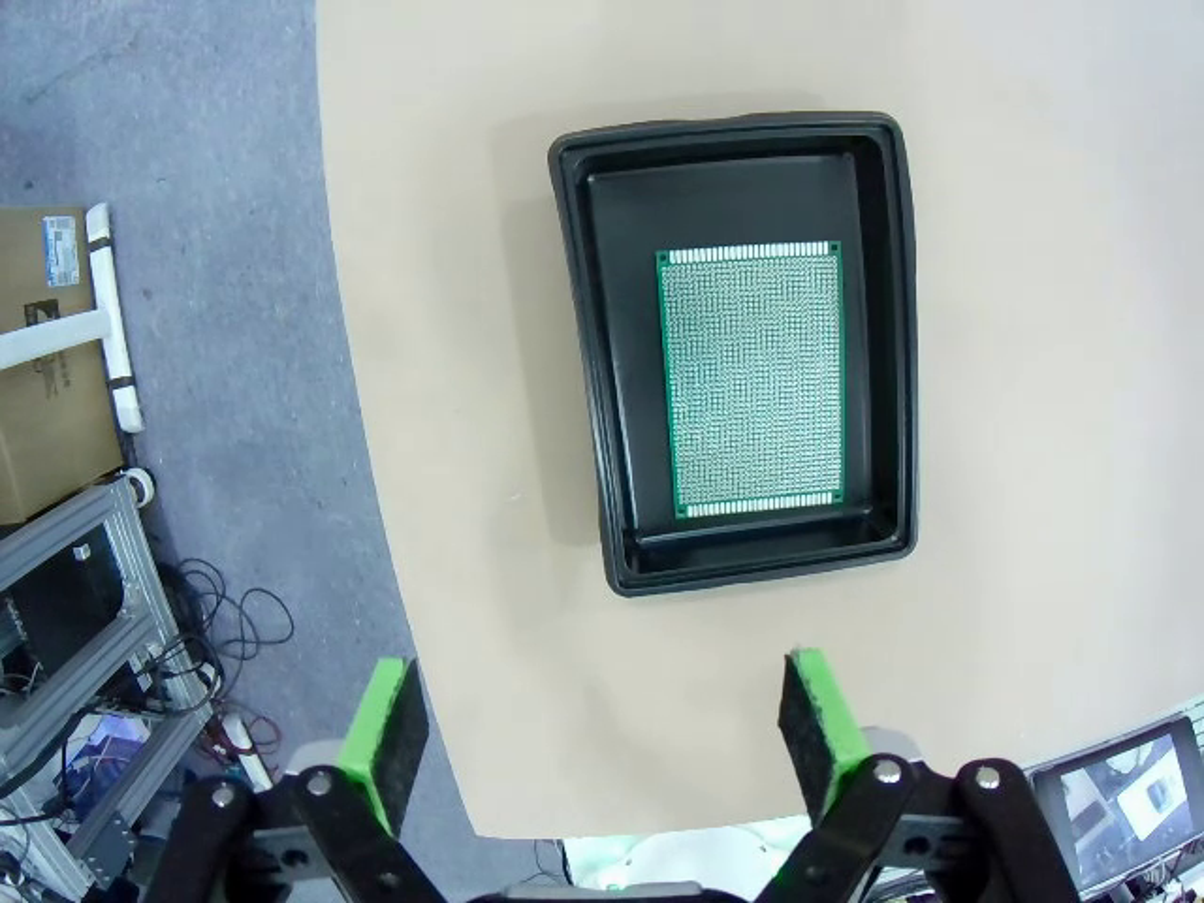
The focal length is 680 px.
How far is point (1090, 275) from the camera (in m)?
0.269
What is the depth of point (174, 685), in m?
1.222
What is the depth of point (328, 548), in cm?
129.2
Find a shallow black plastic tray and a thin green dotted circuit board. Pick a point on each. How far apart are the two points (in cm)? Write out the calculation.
Shallow black plastic tray: at (646, 189), depth ≈ 26.2 cm
Thin green dotted circuit board: at (749, 311), depth ≈ 27.9 cm
Offset in the image plane ≈ 6.5 cm
Depth offset = 27.9 - 26.2 = 1.7 cm
Distance = sqrt(offset in the image plane^2 + depth offset^2) = sqrt(6.5^2 + 1.7^2) = 6.7 cm
